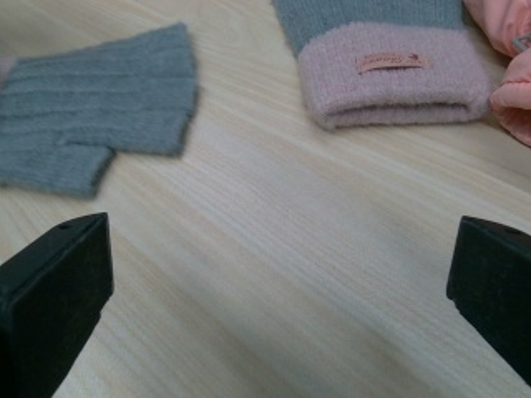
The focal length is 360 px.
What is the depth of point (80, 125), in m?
0.183
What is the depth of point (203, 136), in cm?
17.7
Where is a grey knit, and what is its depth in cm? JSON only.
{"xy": [309, 17], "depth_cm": 19.9}
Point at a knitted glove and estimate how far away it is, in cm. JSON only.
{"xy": [392, 70], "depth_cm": 16.1}
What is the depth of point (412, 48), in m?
0.169
